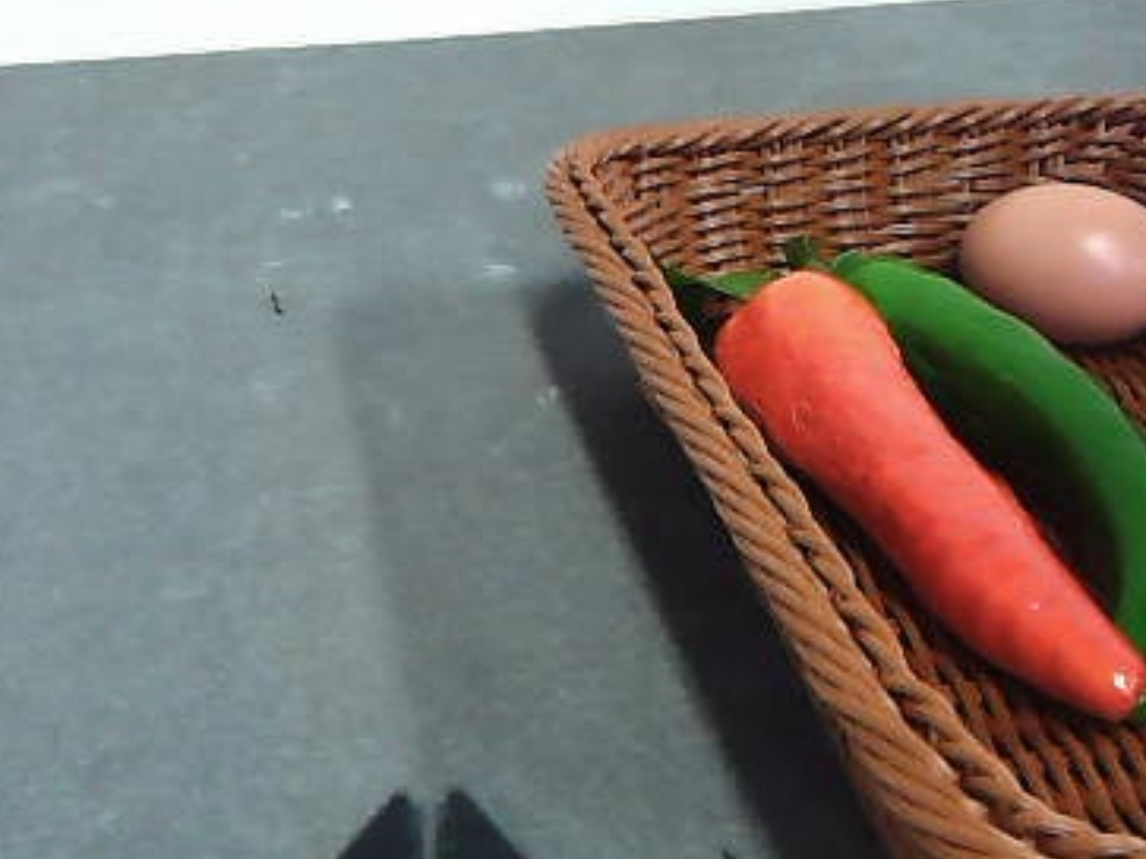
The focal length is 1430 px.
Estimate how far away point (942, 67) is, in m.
0.659
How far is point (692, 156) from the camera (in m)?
0.421
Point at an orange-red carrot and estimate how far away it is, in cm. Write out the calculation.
Position in the image: (809, 358)
Edge pixels: (885, 548), (987, 469)
Size in the image = √((987 − 885)² + (548 − 469)²) = 129 px
Actual size ≈ 2.8 cm
Depth = focal length × actual size ÷ size in the image = 1430 × 2.8 ÷ 129 = 31.0 cm
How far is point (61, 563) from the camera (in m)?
0.362
